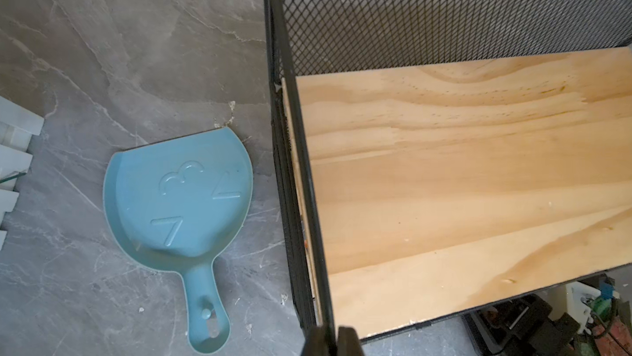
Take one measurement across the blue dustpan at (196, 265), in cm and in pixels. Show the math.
Physical size ≈ 20.6 cm
Opposite edges: (167, 140), (216, 350)
Size in the image = √((216 − 167)² + (350 − 140)²) = 216 px
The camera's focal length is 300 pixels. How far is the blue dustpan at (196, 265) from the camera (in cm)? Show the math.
Distance from the camera = focal length × physical size / size in the image = 300 × 20.6 / 216 = 28.6 cm
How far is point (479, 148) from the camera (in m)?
0.195
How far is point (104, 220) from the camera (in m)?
0.300
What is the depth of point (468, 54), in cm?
21.2
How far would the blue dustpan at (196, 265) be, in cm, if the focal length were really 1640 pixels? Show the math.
Distance from the camera = focal length × physical size / size in the image = 1640 × 20.6 / 216 = 156.4 cm
